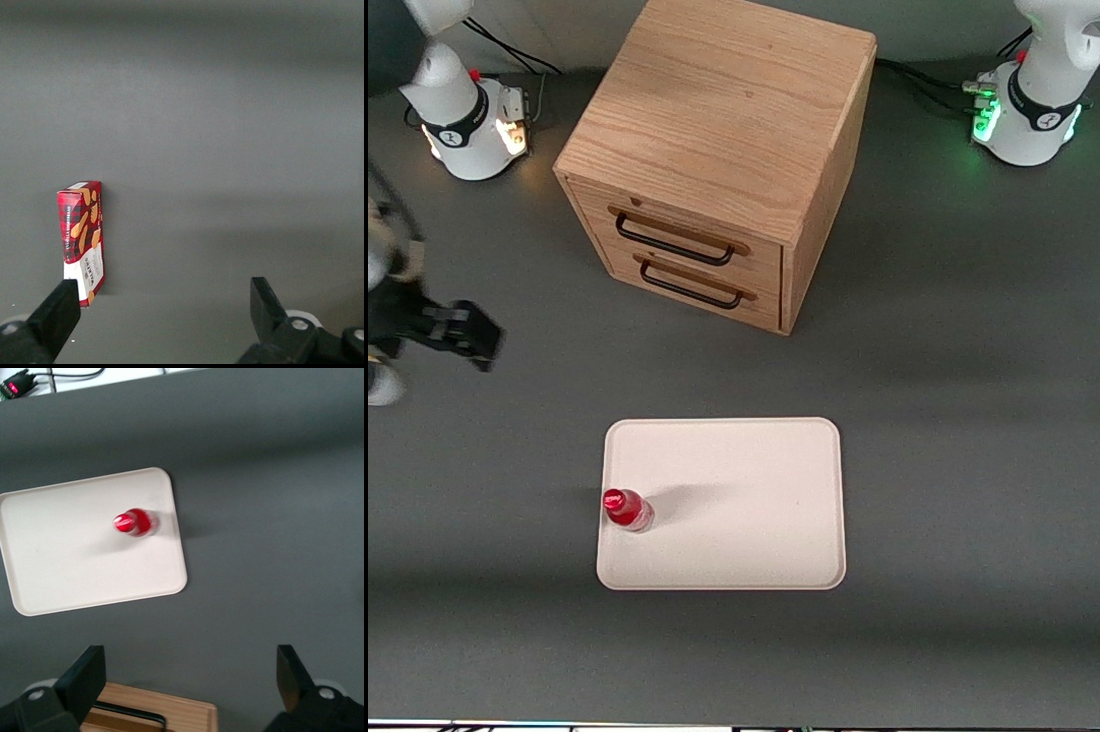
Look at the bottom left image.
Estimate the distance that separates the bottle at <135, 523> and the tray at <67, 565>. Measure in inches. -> about 10.0 in
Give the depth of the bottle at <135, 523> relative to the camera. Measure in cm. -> about 47.0 cm
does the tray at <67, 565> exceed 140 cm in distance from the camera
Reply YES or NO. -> NO
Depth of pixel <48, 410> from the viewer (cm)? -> about 61.5 cm
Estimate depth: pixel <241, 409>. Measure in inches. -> about 23.0 in
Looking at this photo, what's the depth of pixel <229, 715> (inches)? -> about 25.4 in
